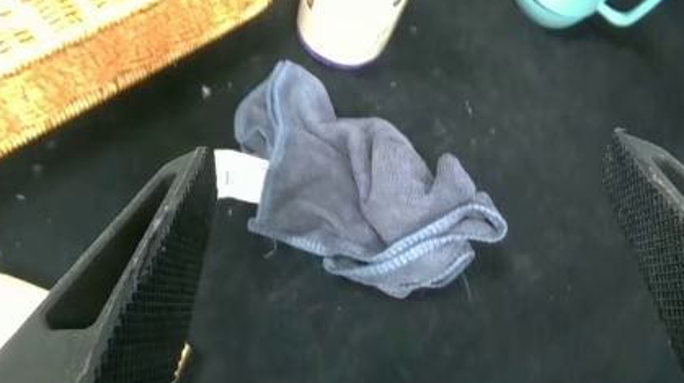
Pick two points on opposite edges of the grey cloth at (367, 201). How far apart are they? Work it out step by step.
Real size ≈ 15.3 cm
Opposite edges: (235, 125), (469, 261)
Size in the image = √((469 − 235)² + (261 − 125)²) = 271 px
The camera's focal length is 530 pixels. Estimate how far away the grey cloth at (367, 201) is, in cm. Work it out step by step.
Distance = focal length × real size ÷ size in the image = 530 × 15.3 ÷ 271 = 29.9 cm
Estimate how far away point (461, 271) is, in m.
0.321
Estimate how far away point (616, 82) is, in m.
0.420
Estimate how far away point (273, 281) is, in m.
0.292
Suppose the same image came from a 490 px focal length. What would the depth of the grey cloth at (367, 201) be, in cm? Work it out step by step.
Distance = focal length × real size ÷ size in the image = 490 × 15.3 ÷ 271 = 27.7 cm
